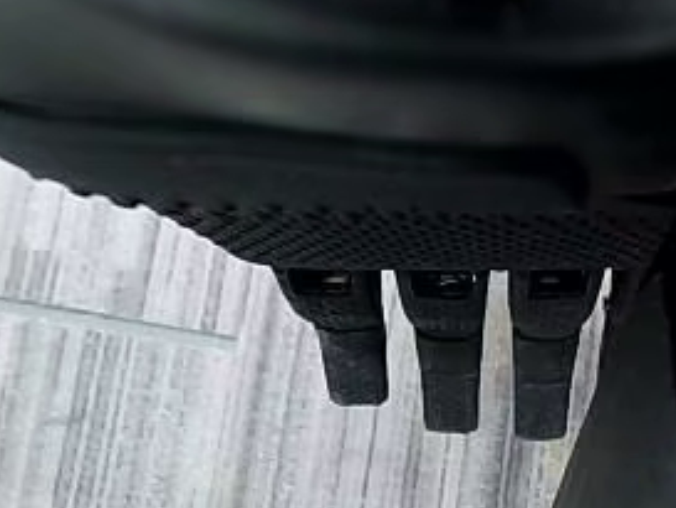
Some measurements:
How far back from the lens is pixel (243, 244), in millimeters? Around 96 mm
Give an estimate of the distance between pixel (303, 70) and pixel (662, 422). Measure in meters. Around 0.037 m
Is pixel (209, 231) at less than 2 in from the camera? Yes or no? No
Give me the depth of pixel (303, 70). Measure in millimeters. Around 56 mm
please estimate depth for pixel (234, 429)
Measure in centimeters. Around 62.4 cm
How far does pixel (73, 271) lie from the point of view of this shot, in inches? Around 26.3 in
